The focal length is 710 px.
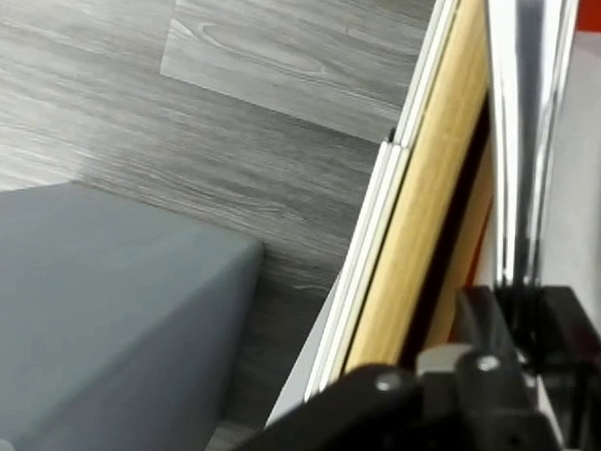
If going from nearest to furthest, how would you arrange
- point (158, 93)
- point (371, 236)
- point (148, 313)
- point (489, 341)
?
point (489, 341) → point (371, 236) → point (148, 313) → point (158, 93)

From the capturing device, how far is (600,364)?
124mm

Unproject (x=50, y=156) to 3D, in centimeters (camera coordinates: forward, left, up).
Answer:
(104.8, 34.2, 9.4)

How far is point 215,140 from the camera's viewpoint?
1.005 meters

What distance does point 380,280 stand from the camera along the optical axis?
0.188 meters

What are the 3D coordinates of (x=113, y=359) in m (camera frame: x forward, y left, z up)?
(0.507, 0.127, -0.093)

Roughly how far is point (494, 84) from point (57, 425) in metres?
0.344

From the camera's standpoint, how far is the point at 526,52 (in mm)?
150

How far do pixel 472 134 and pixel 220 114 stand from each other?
2.763ft

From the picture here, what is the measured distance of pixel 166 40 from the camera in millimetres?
992

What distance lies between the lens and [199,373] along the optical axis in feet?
2.623

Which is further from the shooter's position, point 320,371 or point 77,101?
point 77,101

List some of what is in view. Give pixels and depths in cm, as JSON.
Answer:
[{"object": "lined trash bin", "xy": [87, 302], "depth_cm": 60.0}, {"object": "knife", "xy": [535, 31], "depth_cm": 14.8}]

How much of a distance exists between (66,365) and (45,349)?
2.3 cm

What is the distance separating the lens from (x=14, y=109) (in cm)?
104.5

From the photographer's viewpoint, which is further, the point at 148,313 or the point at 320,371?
the point at 148,313

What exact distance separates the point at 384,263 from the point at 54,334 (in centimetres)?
38.8

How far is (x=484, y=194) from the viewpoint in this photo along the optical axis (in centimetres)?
19.6
